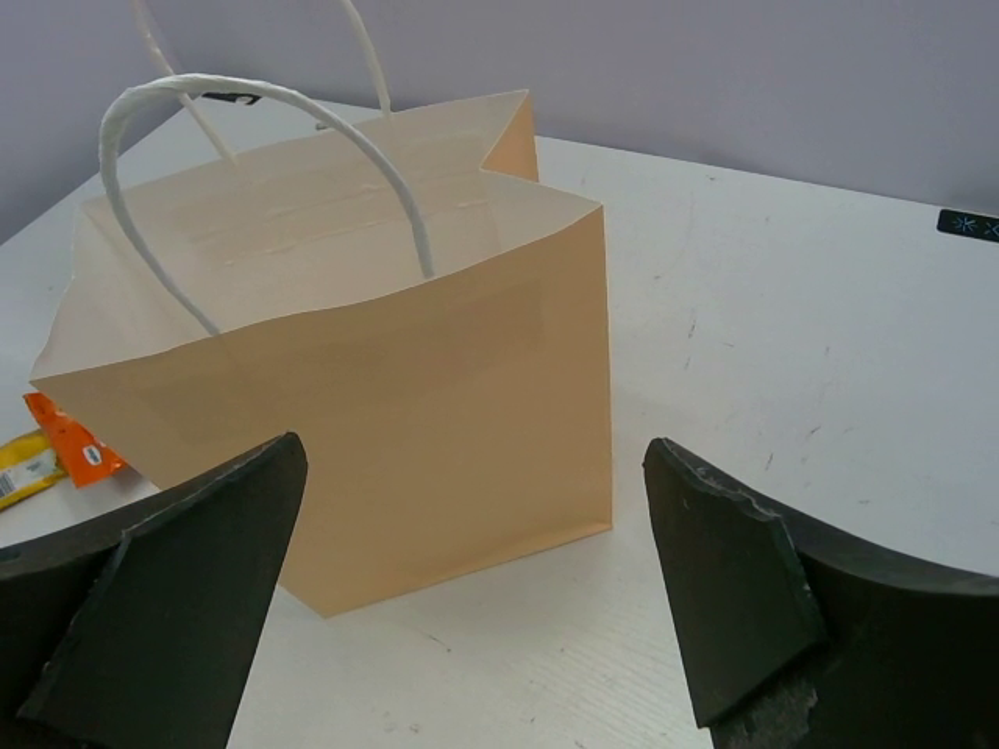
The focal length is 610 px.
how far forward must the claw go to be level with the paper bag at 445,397 approximately 0.079 meters
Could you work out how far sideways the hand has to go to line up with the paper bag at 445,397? left by 0.018 meters
